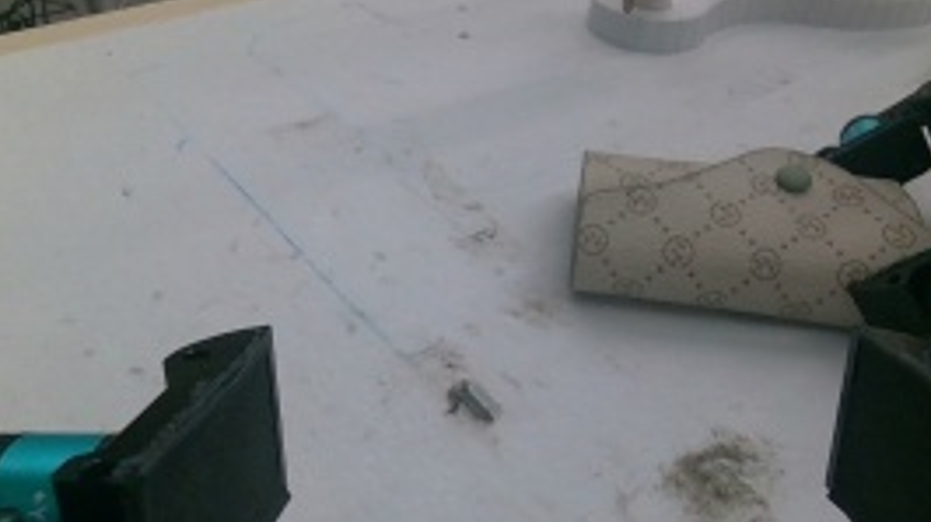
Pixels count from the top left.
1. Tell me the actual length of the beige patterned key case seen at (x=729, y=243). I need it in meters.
0.096
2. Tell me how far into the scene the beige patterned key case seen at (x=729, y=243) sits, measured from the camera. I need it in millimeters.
222
